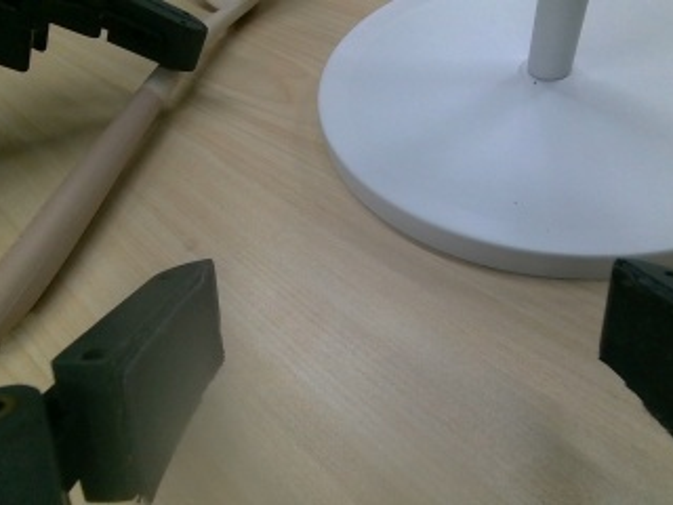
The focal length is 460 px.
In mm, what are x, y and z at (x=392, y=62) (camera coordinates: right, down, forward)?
(27, -90, 214)

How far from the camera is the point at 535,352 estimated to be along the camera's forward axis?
13.0 centimetres

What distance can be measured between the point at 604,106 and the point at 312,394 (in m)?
0.154

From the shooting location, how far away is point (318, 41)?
0.259 meters

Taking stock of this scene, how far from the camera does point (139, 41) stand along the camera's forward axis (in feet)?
0.710

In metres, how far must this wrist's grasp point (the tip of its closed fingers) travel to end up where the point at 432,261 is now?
0.047

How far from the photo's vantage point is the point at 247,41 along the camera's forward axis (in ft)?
0.895

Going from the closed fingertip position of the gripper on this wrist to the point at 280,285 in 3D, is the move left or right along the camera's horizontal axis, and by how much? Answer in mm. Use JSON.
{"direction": "left", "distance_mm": 36}

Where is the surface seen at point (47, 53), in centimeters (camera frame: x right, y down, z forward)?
(-18.6, -12.8, 30.7)

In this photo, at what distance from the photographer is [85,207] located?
0.622 ft

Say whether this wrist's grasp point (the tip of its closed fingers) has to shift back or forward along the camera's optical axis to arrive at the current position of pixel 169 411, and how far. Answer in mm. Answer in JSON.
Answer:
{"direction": "back", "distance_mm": 36}

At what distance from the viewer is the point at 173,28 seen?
214 mm

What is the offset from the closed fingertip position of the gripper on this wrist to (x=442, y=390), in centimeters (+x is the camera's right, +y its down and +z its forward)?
(1.4, 3.1, 1.7)

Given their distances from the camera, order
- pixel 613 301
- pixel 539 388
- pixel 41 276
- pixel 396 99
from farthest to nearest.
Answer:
pixel 396 99
pixel 41 276
pixel 539 388
pixel 613 301

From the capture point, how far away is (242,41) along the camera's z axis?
0.274 m

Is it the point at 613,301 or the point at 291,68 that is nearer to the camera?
the point at 613,301

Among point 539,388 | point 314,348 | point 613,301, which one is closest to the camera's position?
point 613,301

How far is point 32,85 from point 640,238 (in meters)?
0.328

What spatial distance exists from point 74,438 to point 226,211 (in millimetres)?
132

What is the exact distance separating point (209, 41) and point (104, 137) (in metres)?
0.097

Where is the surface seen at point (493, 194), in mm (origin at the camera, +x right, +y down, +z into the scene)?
(55, -20, 155)

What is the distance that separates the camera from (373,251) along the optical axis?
0.163 m

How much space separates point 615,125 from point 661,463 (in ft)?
0.388

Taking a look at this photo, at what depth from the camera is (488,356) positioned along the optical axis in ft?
0.432

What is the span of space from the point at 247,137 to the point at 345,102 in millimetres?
50

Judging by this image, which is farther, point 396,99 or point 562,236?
point 396,99
